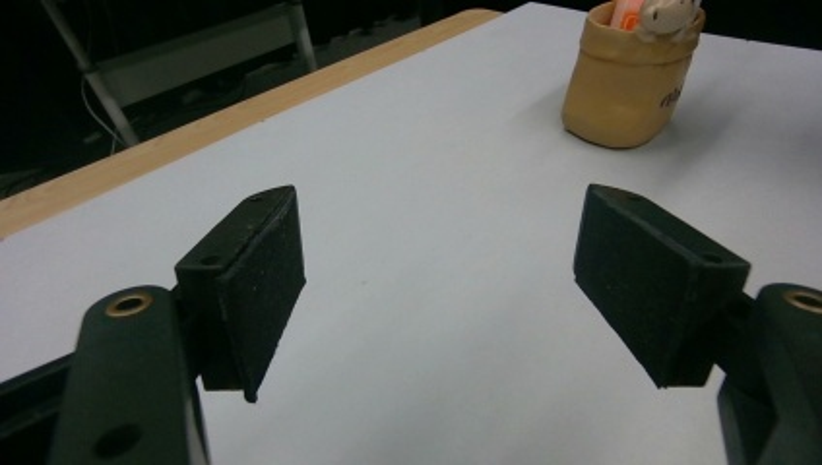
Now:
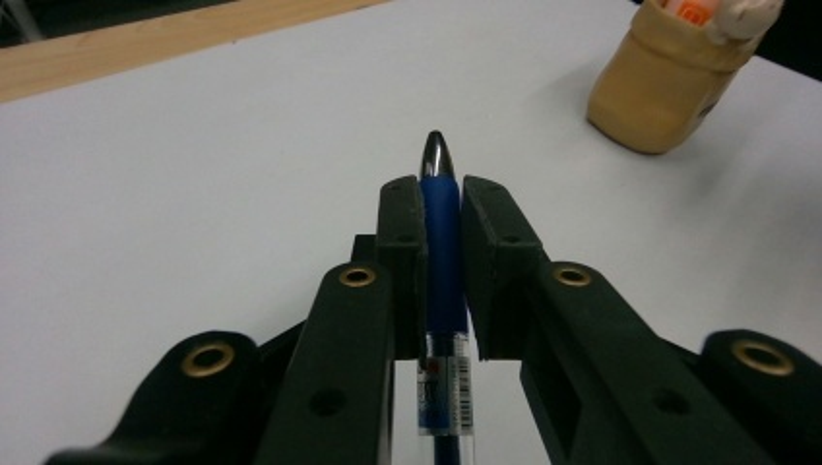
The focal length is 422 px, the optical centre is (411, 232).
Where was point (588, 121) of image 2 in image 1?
[566, 130]
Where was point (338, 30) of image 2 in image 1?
[346, 95]
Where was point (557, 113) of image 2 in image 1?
[537, 128]
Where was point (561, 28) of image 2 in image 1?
[546, 54]
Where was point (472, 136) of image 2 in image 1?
[456, 160]
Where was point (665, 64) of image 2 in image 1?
[612, 68]
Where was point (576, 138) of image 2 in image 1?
[554, 146]
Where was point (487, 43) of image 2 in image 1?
[475, 81]
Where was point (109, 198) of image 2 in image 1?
[170, 248]
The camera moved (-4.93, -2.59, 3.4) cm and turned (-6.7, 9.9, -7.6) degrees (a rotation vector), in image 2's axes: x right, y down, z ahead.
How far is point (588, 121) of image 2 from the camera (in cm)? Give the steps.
In image 1: (566, 130)
Lens distortion: small
With the camera's turn undone = (566, 130) rotated by (6.7, -9.9, 7.6) degrees = (506, 99)
Shift in x = 506 - 588 = -82 px
Pixels from centre = 506 - 411 = 95 px
Depth = (focal length * move right - pixels from centre * move ahead) / shift = (422 * (-4.93) - 95 * 3.4) / (-82) = (-2080.46 - 323) / (-82) = -2403.46 / (-82) = 29.3 cm
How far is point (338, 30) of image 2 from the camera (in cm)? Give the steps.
In image 1: (346, 95)
Lens distortion: small
With the camera's turn undone = (346, 95) rotated by (6.7, -9.9, 7.6) degrees = (288, 18)
Shift in x = 288 - 338 = -50 px
Pixels from centre = 288 - 411 = -123 px
Depth = (focal length * move right - pixels from centre * move ahead) / shift = (422 * (-4.93) - (-123) * 3.4) / (-50) = (-2080.46 - (-418.2)) / (-50) = -1662.26 / (-50) = 33.2 cm
